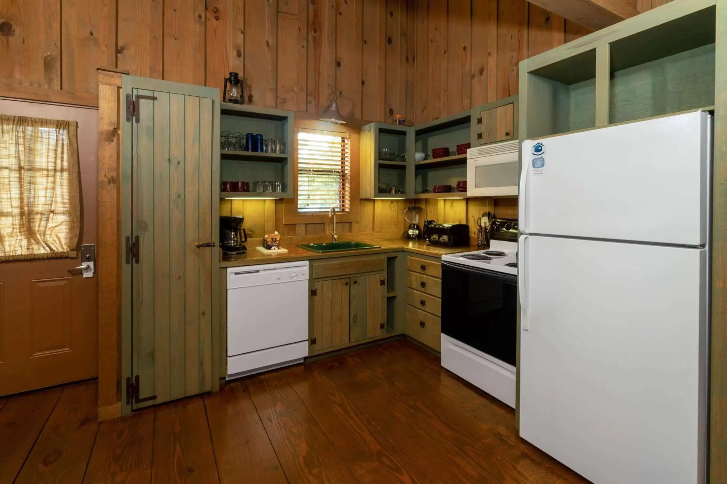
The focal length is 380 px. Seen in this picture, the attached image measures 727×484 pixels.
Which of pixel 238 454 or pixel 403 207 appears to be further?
pixel 403 207

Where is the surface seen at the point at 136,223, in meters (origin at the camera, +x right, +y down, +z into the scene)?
(-1.42, -0.12, 2.41)

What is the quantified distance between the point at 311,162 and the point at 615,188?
107 inches

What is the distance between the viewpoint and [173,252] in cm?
254

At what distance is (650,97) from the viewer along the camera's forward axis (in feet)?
6.81

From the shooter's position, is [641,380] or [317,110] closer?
[641,380]

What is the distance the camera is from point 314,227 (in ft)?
12.7

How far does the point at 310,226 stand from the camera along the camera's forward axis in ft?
12.7

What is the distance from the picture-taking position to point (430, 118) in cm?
428

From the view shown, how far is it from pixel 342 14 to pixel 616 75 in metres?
2.81

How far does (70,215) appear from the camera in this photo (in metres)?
2.79

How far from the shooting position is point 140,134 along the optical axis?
7.82ft

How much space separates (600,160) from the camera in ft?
5.74

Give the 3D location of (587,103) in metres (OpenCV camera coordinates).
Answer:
(1.39, -0.86, 2.39)

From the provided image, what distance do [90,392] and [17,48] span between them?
2.46 metres

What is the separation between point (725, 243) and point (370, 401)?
2.07m

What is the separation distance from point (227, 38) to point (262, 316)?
97.1 inches

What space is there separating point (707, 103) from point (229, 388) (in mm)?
3315

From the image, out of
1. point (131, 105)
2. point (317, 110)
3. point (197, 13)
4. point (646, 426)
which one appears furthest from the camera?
point (317, 110)

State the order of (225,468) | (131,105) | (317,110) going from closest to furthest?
(225,468) < (131,105) < (317,110)

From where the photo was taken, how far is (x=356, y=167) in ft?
13.4

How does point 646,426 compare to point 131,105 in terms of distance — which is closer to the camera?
point 646,426

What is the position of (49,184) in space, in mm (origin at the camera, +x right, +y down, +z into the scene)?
(-2219, -407, 2717)
